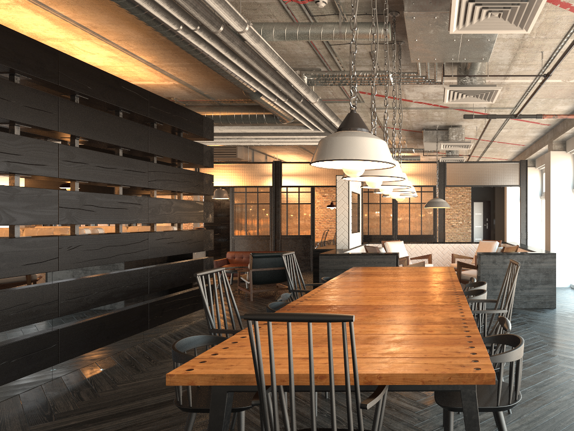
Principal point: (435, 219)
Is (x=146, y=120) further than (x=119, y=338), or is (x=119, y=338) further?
(x=146, y=120)

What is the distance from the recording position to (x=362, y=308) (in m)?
2.81

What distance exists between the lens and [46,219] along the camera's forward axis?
3757mm

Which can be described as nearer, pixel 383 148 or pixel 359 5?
pixel 383 148

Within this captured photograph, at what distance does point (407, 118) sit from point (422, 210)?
4.38m

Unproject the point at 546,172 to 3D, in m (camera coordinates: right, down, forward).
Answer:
(2.27, -0.97, 9.46)

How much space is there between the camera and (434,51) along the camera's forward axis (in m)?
4.26

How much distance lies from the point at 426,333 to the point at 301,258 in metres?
10.6

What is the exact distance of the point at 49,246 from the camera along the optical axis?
12.4ft

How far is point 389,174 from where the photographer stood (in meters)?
2.53

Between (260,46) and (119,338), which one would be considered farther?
(119,338)

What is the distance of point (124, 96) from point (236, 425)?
11.8 feet

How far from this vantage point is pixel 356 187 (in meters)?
8.85

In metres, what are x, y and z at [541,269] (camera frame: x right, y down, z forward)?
(1.60, 0.74, 6.97)

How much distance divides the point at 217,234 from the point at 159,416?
15.1 meters

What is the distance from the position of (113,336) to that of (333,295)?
2763 mm

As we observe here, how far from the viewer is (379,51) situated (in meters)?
4.91

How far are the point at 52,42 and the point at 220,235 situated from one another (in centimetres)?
1337

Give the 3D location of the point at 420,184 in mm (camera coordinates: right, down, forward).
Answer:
(-343, -845, 11174)

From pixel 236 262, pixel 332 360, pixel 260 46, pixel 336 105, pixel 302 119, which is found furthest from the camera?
pixel 236 262

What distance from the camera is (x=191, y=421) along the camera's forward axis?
2.17 metres

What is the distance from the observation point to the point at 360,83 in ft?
17.4

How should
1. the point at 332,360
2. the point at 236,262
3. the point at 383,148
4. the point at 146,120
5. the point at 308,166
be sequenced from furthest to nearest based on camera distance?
the point at 308,166 > the point at 236,262 > the point at 146,120 > the point at 383,148 > the point at 332,360
